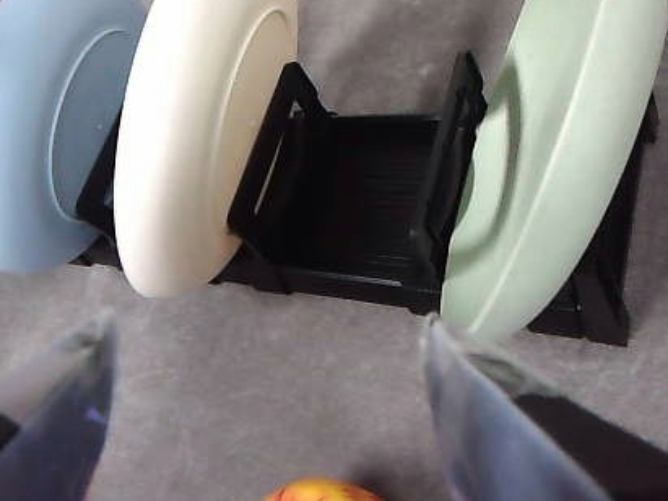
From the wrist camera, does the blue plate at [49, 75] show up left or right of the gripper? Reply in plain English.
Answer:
Easy: left.
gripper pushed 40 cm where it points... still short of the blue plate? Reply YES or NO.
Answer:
NO
